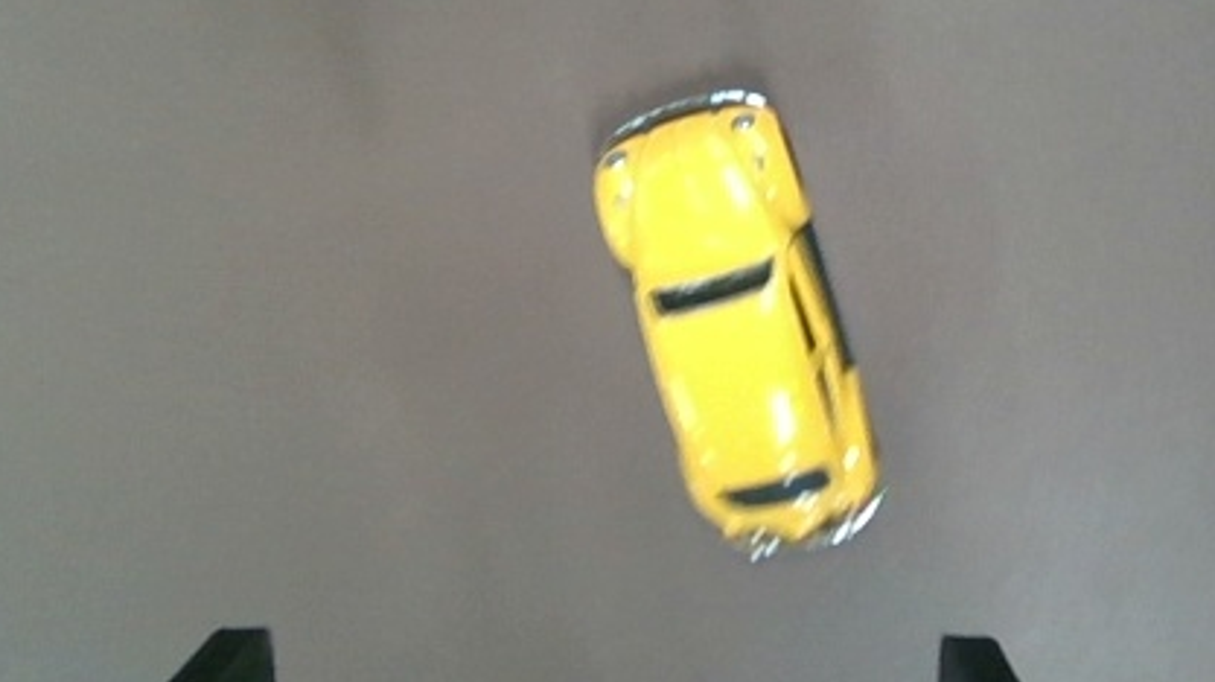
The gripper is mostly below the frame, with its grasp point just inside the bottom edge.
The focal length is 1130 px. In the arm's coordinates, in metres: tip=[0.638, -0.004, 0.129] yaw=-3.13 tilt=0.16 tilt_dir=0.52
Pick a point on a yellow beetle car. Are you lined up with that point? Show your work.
Yellow beetle car: pixel (700, 199)
Where the gripper would land: (698, 429)
Error right in the picture ~ 0.001 m
Error up in the picture ~ 0.052 m
Picture right, in the arm's axes = (cos(yaw), sin(yaw)) = (cos(-3.13), sin(-3.13)) = (-1.000, -0.012)
Picture up, in the arm's axes = (-sin(yaw), cos(yaw)) = (0.012, -1.000)
Move = error right * picture right + error up * picture up = 0.001 * (-1.000, -0.012) + 0.052 * (0.012, -1.000) = (0.000, -0.052) m
Goal = tip + move = (0.638, -0.004) + (0.000, -0.052) = (0.638, -0.056) m
Length of the move = sqrt(0.000**2 + (-0.052)**2) = 0.052 m
Lined up (within 0.02 m)? 0.052 >= 0.02, so no
